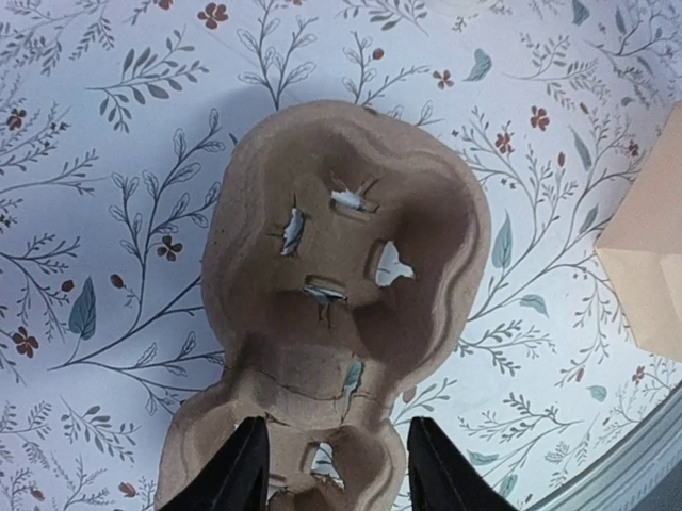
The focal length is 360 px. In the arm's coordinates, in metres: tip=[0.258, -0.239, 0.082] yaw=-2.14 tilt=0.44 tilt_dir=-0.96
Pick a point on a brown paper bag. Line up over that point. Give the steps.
Brown paper bag: at (637, 249)
Where the gripper would land: (322, 385)
Error right in the image ≈ 0.186 m
Error up in the image ≈ 0.048 m
Image right, in the arm's axes = (cos(yaw), sin(yaw)) = (cos(-2.14), sin(-2.14)) = (-0.539, -0.842)
Image up, in the arm's axes = (-sin(yaw), cos(yaw)) = (0.842, -0.539)
Move = error right × image right + error up × image up = 0.186 × (-0.539, -0.842) + 0.048 × (0.842, -0.539) = (-0.060, -0.182) m
Target = tip + move = (0.258, -0.239) + (-0.060, -0.182) = (0.198, -0.421) m
Distance to move = √((-0.060)² + (-0.182)²) = 0.192 m
Already lined up (within 0.02 m)? 0.192 ≥ 0.02, so no
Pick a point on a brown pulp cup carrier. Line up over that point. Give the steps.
Brown pulp cup carrier: at (348, 244)
Where the gripper would land: (322, 385)
Error right in the image ≈ 0.018 m
Error up in the image ≈ 0.051 m
Image right, in the arm's axes = (cos(yaw), sin(yaw)) = (cos(-2.14), sin(-2.14)) = (-0.539, -0.842)
Image up, in the arm's axes = (-sin(yaw), cos(yaw)) = (0.842, -0.539)
Move = error right × image right + error up × image up = 0.018 × (-0.539, -0.842) + 0.051 × (0.842, -0.539) = (0.033, -0.043) m
Target = tip + move = (0.258, -0.239) + (0.033, -0.043) = (0.291, -0.282) m
Distance to move = √(0.033² + (-0.043)²) = 0.054 m
Already lined up (within 0.02 m)? 0.054 ≥ 0.02, so no
